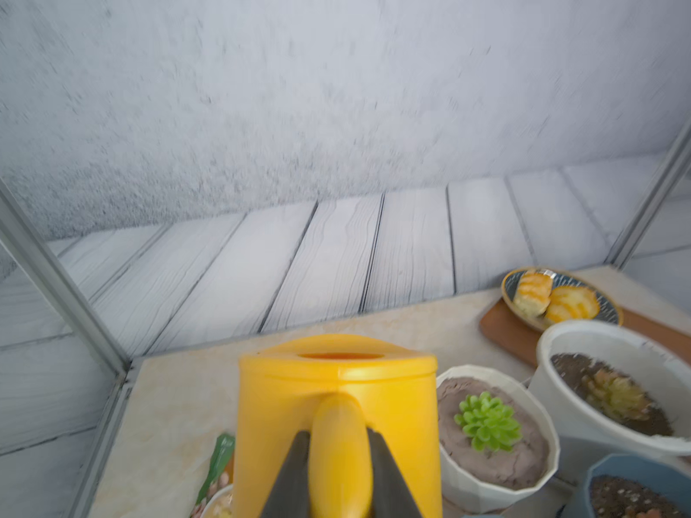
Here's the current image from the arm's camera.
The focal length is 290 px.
In three-dimensional space, how far apart are pixel (28,187) and pixel (226,202), in inches?
9.9
In three-dimensional space, how far apart are pixel (474,41) and pixel (86,65), in inches?
20.2
In three-dimensional space, how far apart are pixel (282,45) and pixel (546,155), in inches?
20.3
Is pixel (226,202) set back farther from the camera than pixel (546,155)? (Y/N)
N
Tell me how far into the scene pixel (86,65) sits, measured from the camera. (Unit: inches)
13.2
Give the depth of pixel (289,141) relative to the camera. (Unit: inches)
17.7
What distance is pixel (282,45) from the camera at, in inches?
15.3
